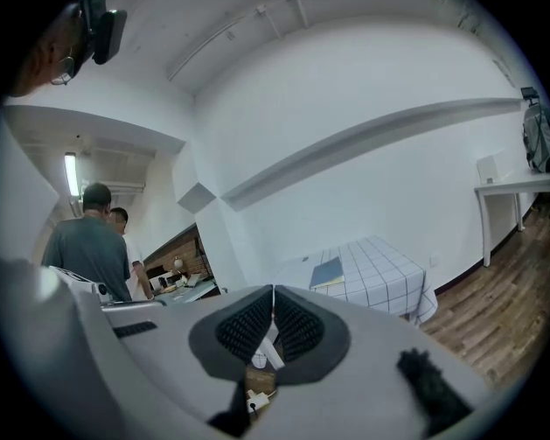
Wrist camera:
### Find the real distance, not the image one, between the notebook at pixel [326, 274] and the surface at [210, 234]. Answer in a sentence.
As the crow flies, the notebook at pixel [326, 274] to the surface at [210, 234] is 1.045 meters.

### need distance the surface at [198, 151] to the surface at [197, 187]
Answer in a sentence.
The surface at [198, 151] and the surface at [197, 187] sit about 0.366 meters from each other.

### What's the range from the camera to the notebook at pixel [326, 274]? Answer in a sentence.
The depth of the notebook at pixel [326, 274] is 0.564 meters.

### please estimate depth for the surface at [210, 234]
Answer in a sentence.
The depth of the surface at [210, 234] is 1.166 meters.

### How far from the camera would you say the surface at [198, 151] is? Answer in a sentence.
The camera is separated from the surface at [198, 151] by 1.041 meters.

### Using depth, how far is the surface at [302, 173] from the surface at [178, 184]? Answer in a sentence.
The surface at [302, 173] and the surface at [178, 184] are 1.148 meters apart.

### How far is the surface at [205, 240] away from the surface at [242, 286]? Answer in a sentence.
A string stretched from the surface at [205, 240] to the surface at [242, 286] would measure 0.567 meters.

